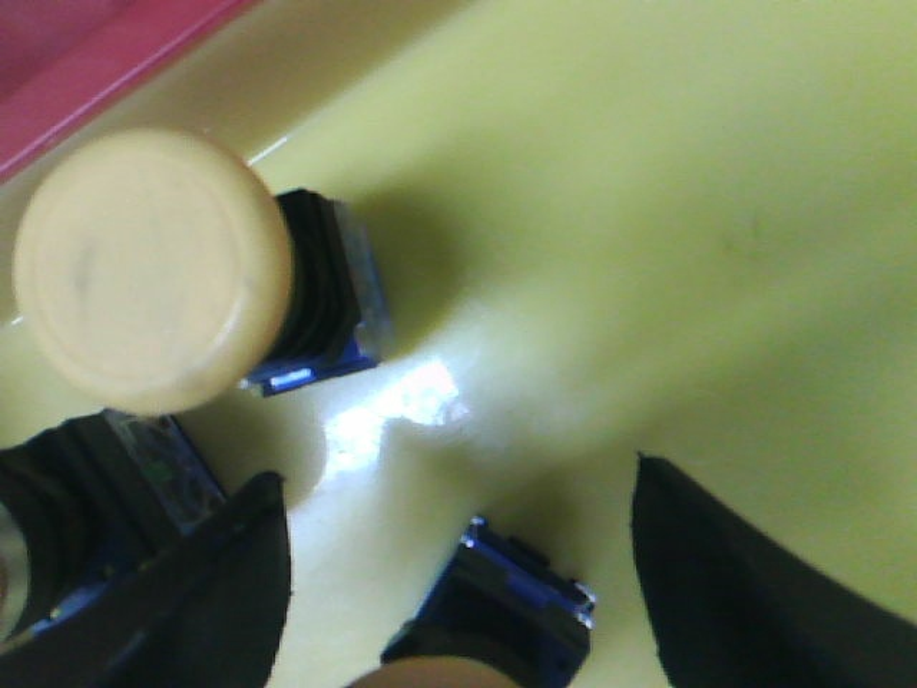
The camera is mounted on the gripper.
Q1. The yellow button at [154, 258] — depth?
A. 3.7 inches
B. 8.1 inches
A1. A

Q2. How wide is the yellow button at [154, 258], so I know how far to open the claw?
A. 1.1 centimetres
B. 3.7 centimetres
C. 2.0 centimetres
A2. B

